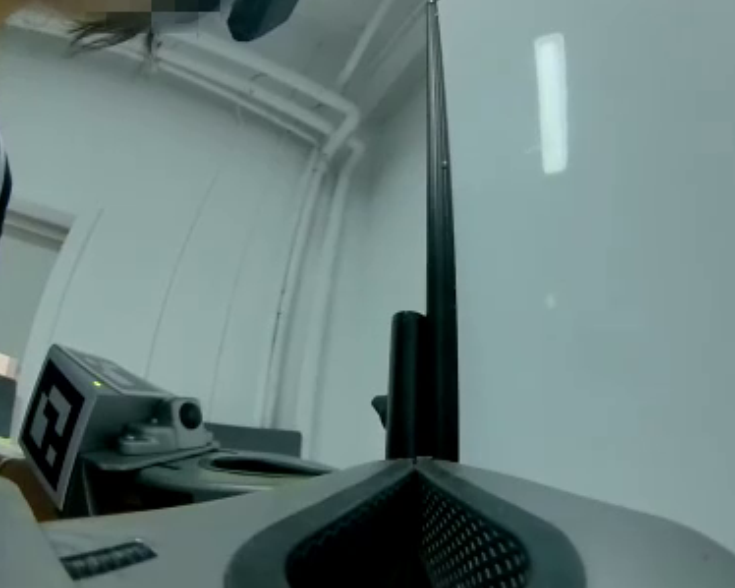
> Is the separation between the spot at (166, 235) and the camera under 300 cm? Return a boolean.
true
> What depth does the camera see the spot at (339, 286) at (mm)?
1670 mm
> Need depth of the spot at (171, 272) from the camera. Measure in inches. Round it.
51 in
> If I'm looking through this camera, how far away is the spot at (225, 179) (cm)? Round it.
153 cm
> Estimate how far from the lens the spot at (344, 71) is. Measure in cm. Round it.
153 cm
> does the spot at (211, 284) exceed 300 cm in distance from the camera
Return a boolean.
false
